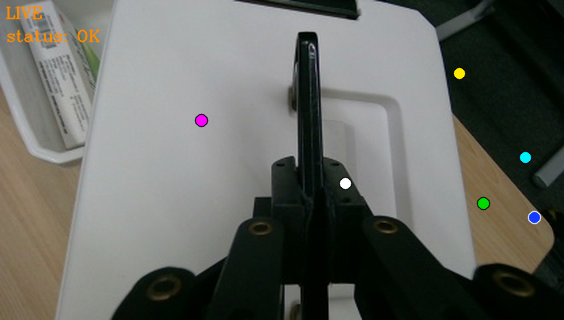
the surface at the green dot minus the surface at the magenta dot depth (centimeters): 22.5
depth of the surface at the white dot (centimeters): 8.6
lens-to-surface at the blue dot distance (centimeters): 40.4
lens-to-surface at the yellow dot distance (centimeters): 127.9
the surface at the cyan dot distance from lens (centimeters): 121.8
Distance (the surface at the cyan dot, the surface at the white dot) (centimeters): 152.4
